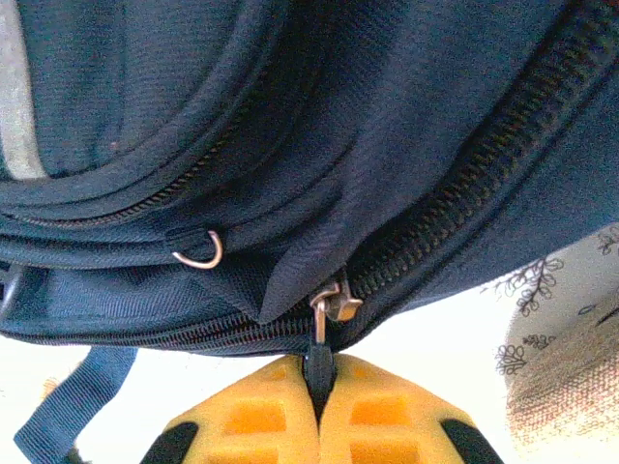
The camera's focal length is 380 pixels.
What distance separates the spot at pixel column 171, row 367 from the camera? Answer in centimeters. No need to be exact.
16 centimetres

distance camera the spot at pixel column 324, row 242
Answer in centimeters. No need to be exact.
7 centimetres

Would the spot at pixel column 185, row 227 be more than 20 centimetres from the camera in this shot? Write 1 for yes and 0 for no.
0

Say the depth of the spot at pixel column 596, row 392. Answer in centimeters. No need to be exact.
8 centimetres

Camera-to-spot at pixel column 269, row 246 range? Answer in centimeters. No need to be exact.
8 centimetres

